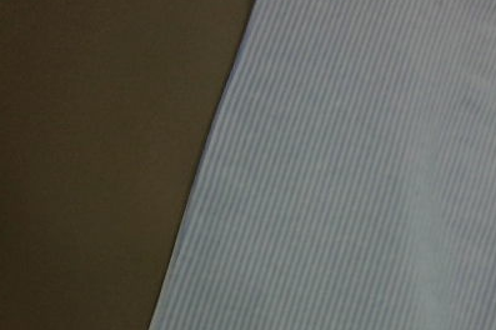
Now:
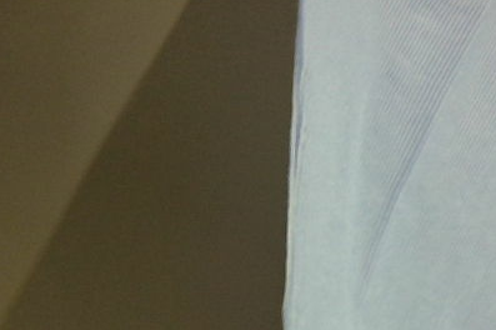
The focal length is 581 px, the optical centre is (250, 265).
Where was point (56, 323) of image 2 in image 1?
out of view
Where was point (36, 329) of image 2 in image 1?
out of view
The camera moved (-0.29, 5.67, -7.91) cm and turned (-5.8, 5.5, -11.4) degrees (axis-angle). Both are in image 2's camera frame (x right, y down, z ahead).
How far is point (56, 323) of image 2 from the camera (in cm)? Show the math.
Match in image 1: out of view, so can't triangulate
Depth by eye ≈ 27.6 cm
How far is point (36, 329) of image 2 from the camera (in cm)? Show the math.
Match in image 1: out of view, so can't triangulate
Depth by eye ≈ 27.3 cm
